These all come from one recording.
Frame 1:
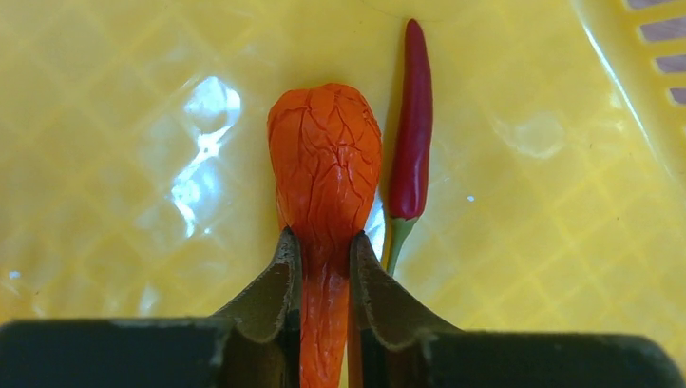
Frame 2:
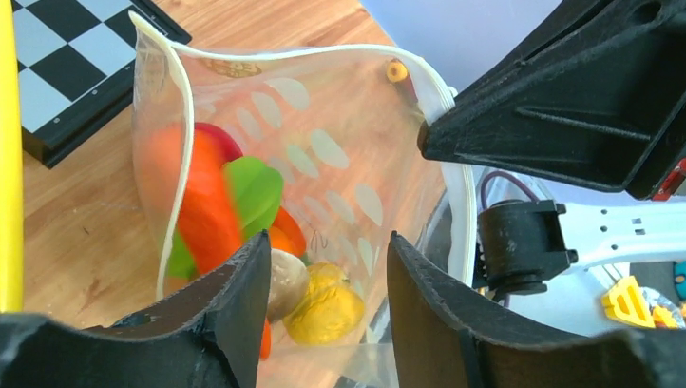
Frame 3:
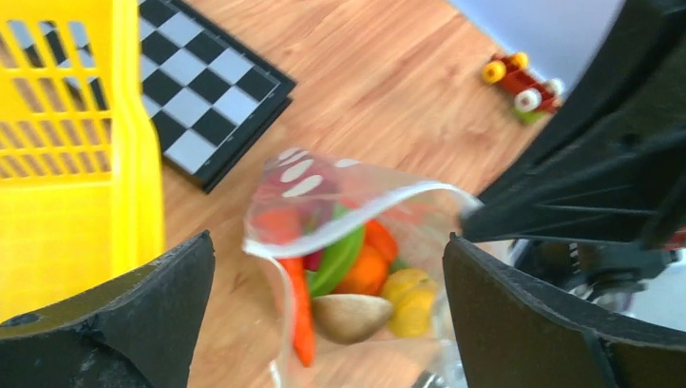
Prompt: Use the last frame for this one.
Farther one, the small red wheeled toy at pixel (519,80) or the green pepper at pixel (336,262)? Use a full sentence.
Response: Out of the small red wheeled toy at pixel (519,80) and the green pepper at pixel (336,262), the one further from the camera is the small red wheeled toy.

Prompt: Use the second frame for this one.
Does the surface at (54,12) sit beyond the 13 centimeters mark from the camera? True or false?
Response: true

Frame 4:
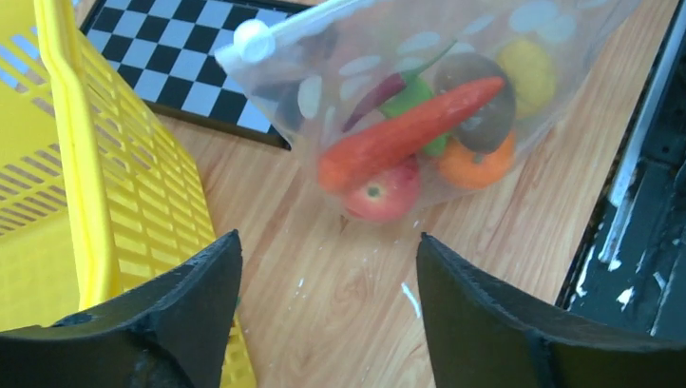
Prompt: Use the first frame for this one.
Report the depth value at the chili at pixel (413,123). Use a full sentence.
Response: The distance from the camera to the chili at pixel (413,123) is 15 centimeters.

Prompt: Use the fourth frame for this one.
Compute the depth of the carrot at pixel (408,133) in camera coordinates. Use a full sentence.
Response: Relative to the camera, the carrot at pixel (408,133) sits at a depth of 27 centimeters.

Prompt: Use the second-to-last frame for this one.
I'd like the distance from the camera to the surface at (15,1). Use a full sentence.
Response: The range from the camera to the surface at (15,1) is 22 centimeters.

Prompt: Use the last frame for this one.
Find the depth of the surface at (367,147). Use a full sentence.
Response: The surface at (367,147) lies at roughly 27 centimeters from the camera.

